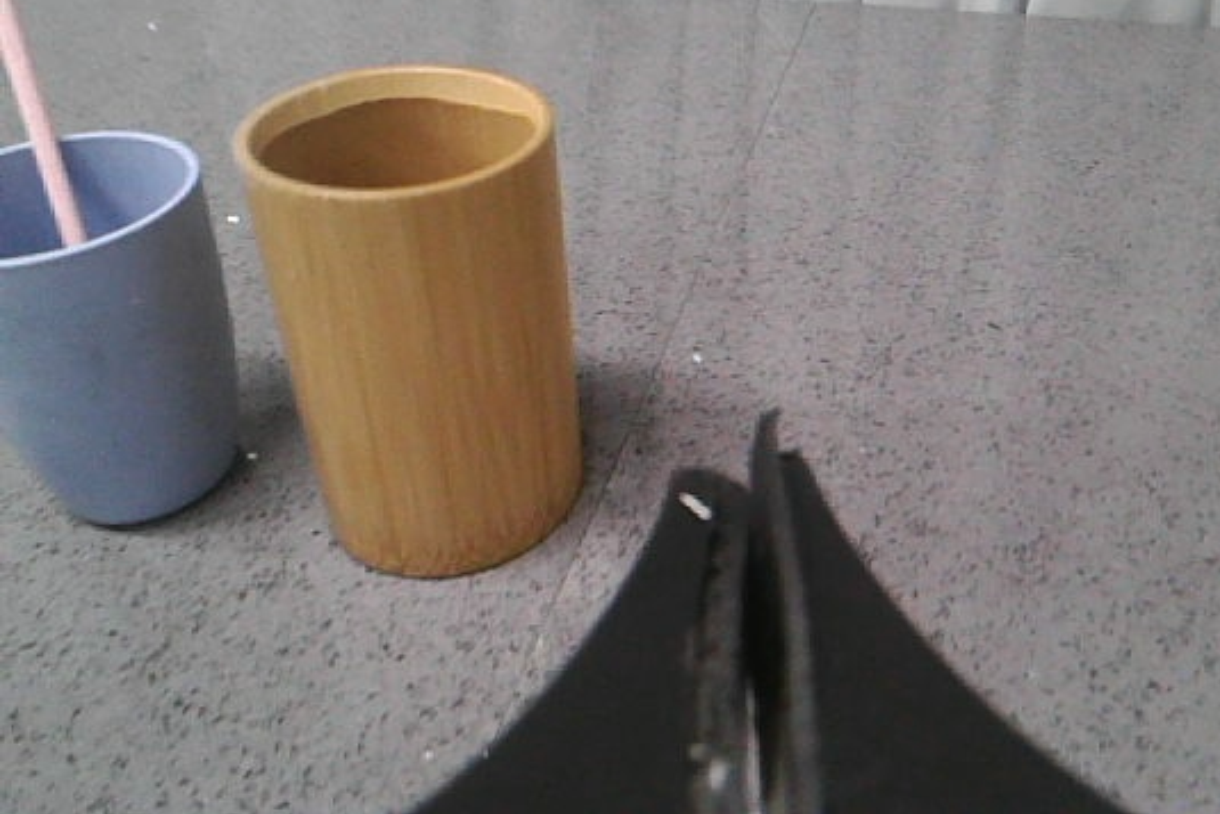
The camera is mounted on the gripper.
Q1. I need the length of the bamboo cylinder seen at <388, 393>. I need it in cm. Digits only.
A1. 14.9

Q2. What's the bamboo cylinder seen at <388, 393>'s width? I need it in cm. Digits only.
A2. 7.7

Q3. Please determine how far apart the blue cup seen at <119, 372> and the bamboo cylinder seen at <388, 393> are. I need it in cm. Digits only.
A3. 7.9

